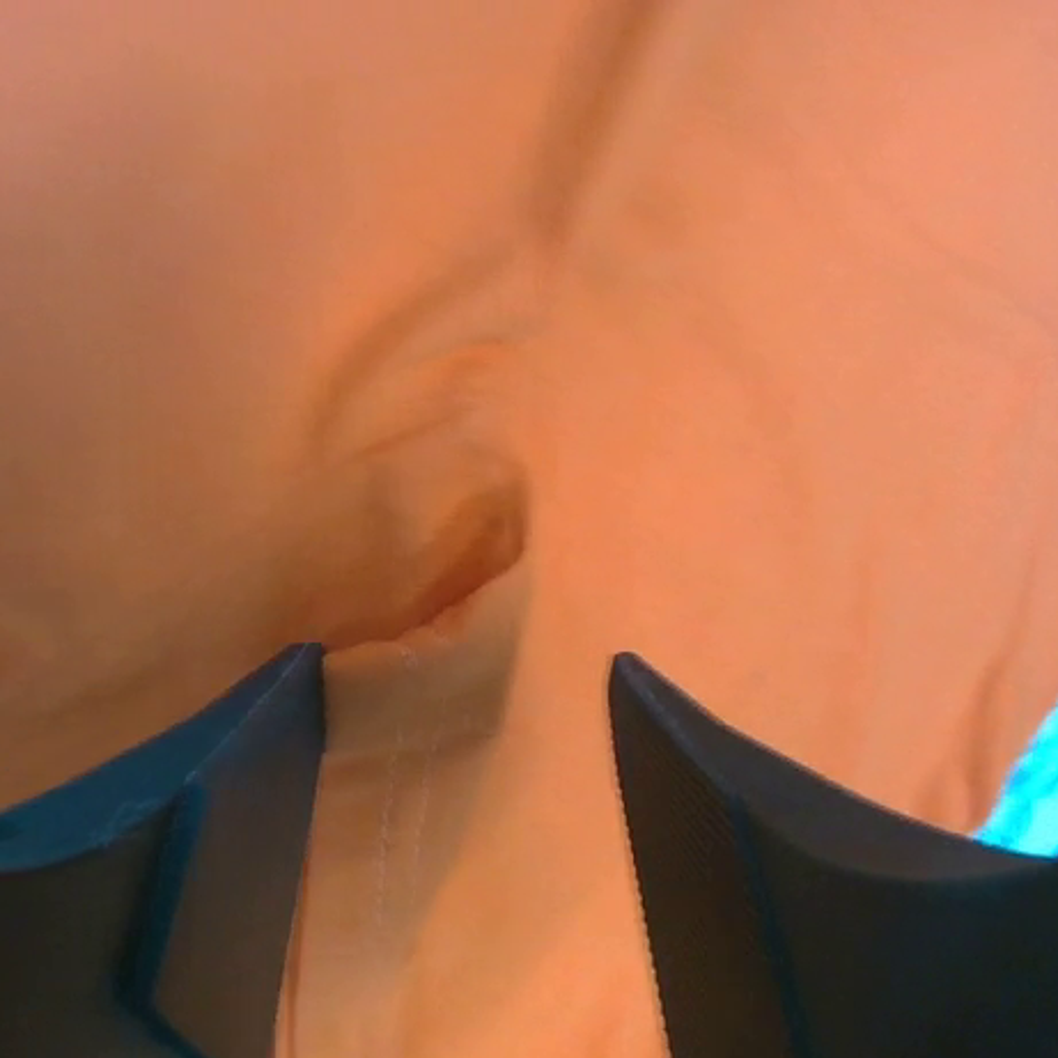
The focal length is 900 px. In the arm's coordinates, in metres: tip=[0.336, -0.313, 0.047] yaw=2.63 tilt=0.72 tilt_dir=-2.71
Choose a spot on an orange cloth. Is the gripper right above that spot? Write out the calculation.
Orange cloth: at (753, 343)
Where the gripper would land: (400, 616)
Gap right in the picture ≈ 0.080 m
Gap up in the picture ≈ 0.049 m
Picture right, in the arm's axes = (cos(yaw), sin(yaw)) = (cos(2.63), sin(2.63)) = (-0.872, 0.490)
Picture up, in the arm's axes = (-sin(yaw), cos(yaw)) = (-0.490, -0.872)
Move = gap right × picture right + gap up × picture up = 0.080 × (-0.872, 0.490) + 0.049 × (-0.490, -0.872) = (-0.094, -0.004) m
Goal = tip + move = (0.336, -0.313) + (-0.094, -0.004) = (0.242, -0.317) m
Distance to move = √((-0.094)² + (-0.004)²) = 0.094 m
Lined up (within 0.02 m)? 0.094 ≥ 0.02, so no
